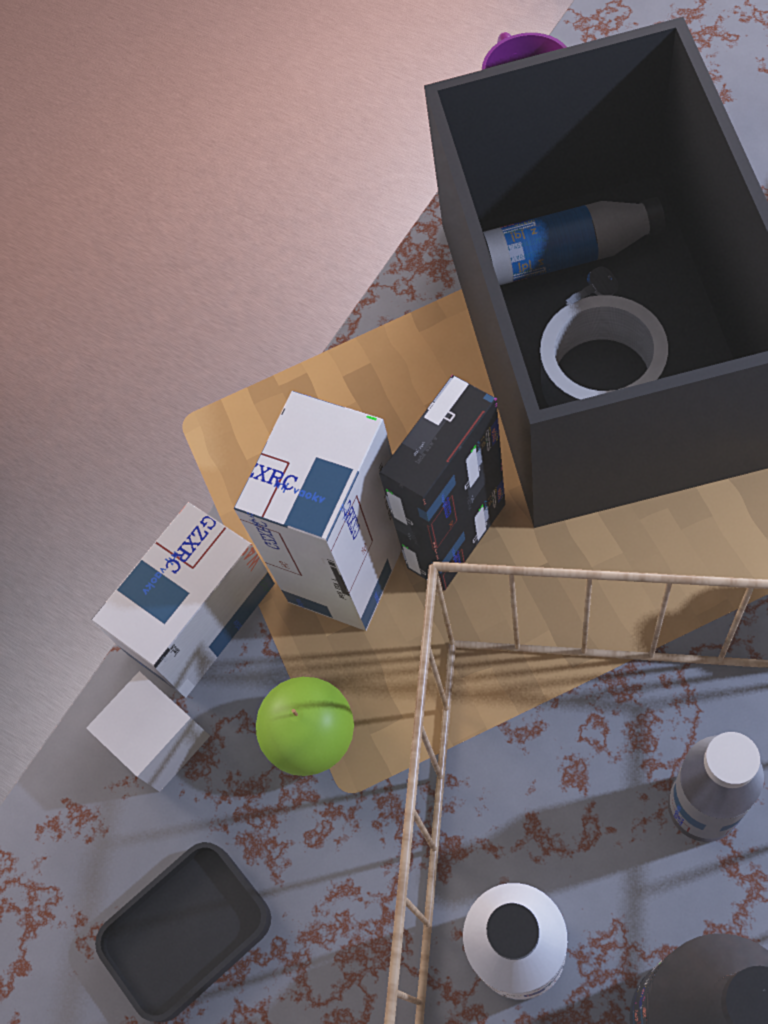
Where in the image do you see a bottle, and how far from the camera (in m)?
[516,940], 0.681 m

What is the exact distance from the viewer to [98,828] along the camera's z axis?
0.880 metres

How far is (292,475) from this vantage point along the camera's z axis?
77.6 cm

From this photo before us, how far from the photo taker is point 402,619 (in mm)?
916

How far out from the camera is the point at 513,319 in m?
1.009

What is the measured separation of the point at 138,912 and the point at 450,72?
1912 mm

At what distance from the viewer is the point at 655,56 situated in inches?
36.26

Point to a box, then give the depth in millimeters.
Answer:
(446, 479), 788 millimeters

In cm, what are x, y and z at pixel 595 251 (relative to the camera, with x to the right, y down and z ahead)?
(17.4, -21.4, 99.3)

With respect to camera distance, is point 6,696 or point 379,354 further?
point 6,696

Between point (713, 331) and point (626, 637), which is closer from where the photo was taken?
point (626, 637)

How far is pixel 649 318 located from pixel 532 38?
0.262m

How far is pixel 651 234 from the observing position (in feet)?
3.288

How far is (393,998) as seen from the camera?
25.77 inches

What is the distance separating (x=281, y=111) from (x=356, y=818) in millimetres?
1822

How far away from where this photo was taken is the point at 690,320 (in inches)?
38.85

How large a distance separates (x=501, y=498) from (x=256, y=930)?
0.359 m

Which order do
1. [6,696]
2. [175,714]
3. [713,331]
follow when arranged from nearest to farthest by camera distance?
[175,714] → [713,331] → [6,696]

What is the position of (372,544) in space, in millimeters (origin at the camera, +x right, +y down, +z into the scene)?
(-8, 23, 856)
